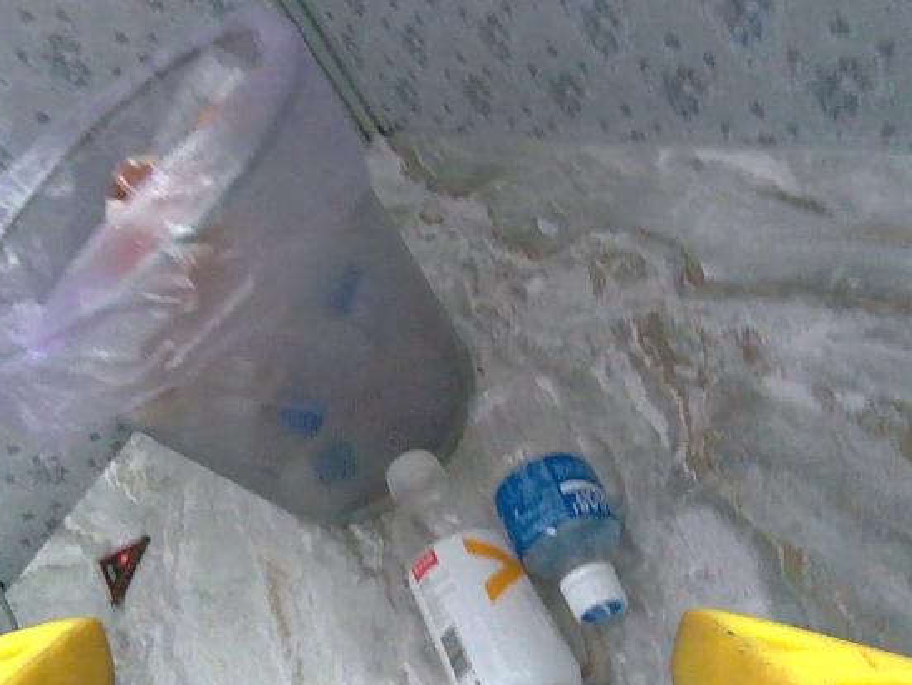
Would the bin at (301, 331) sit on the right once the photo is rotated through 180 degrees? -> Yes
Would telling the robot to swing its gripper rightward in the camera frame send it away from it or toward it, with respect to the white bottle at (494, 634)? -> Toward it
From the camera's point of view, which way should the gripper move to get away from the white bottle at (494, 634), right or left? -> Left
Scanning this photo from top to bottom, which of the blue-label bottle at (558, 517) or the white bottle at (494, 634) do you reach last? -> The white bottle
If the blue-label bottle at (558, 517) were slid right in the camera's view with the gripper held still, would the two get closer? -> No
